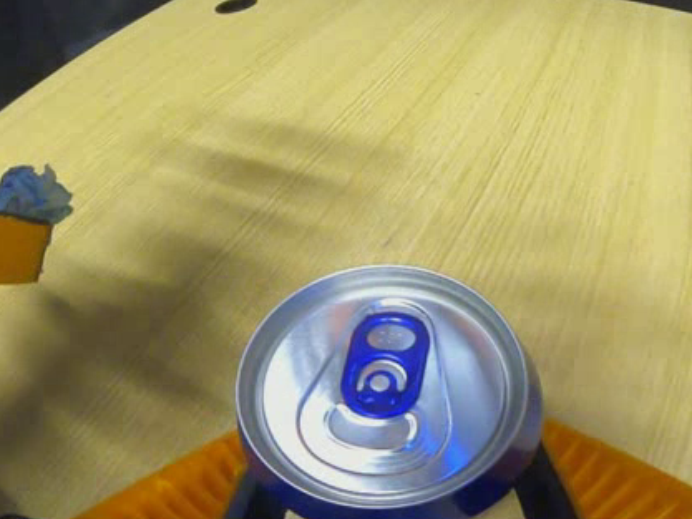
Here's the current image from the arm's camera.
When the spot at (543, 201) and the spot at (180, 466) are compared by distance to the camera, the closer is the spot at (180, 466).
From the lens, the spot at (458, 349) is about 11 centimetres away.
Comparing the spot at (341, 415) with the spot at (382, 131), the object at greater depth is the spot at (382, 131).
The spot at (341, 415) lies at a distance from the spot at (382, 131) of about 26 centimetres.
